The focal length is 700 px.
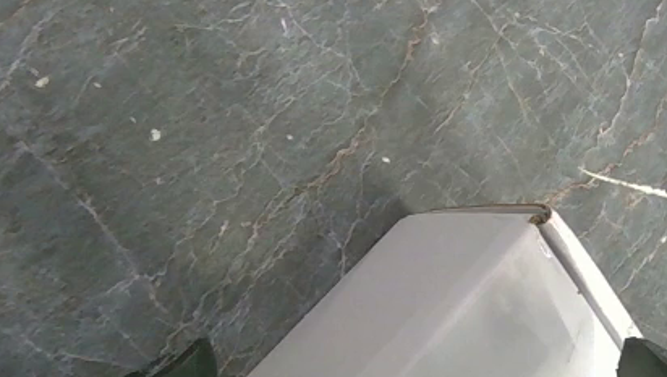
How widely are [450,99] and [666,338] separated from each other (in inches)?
5.10

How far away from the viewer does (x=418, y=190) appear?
20.6cm

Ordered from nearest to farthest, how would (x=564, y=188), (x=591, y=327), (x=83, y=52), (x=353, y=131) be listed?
(x=591, y=327), (x=83, y=52), (x=353, y=131), (x=564, y=188)

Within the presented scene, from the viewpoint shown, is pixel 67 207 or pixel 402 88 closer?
pixel 67 207

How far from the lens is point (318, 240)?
0.192 m

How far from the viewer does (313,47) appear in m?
0.194

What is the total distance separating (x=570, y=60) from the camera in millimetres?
233

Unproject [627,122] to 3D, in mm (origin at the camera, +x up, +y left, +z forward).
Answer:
(24, -105, 244)

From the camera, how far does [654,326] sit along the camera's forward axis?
0.248 meters

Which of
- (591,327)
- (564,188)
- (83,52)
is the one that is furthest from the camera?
(564,188)

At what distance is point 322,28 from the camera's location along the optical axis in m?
0.196

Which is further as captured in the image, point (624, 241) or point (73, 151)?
point (624, 241)

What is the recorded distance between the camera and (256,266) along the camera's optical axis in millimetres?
185

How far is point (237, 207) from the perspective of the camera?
7.24 inches

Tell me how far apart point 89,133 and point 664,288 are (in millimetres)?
203

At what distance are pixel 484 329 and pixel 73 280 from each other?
0.094 meters

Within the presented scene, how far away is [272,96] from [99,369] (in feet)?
0.261

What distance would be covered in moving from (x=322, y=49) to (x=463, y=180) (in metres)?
0.057

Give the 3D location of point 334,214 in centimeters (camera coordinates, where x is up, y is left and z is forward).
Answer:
(-0.7, -0.1, 19.5)

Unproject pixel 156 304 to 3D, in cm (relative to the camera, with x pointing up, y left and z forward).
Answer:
(-2.9, 4.2, 17.5)

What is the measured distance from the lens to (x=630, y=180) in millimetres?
244

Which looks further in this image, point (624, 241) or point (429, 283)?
point (624, 241)

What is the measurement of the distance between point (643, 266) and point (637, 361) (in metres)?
0.130
